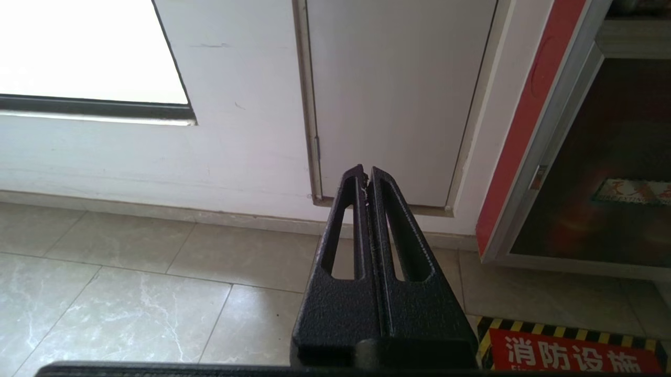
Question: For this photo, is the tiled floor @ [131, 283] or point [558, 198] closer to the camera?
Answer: I'd say point [558, 198].

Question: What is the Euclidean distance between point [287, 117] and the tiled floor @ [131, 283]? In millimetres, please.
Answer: roughly 961 millimeters

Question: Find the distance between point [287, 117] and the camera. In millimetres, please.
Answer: It's 1158 millimeters away.

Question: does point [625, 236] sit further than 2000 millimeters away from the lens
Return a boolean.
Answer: False

